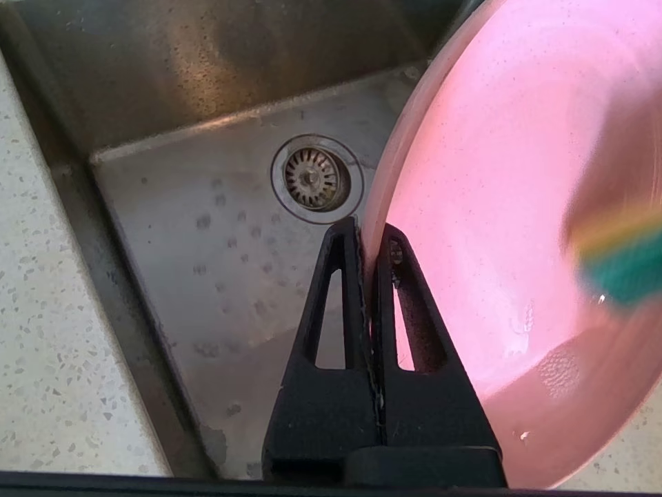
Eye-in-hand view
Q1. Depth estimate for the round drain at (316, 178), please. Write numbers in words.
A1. fifty-five centimetres

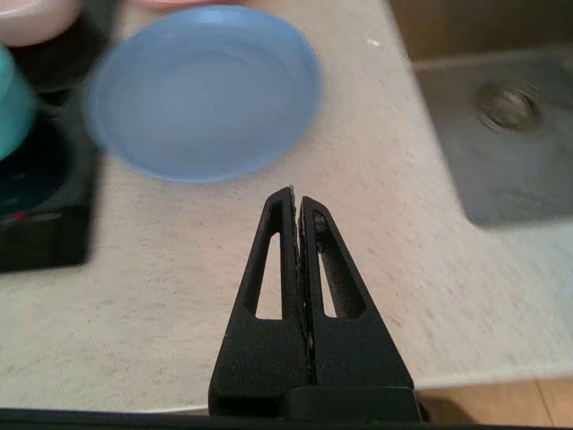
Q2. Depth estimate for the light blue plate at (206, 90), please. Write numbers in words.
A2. thirty-nine centimetres

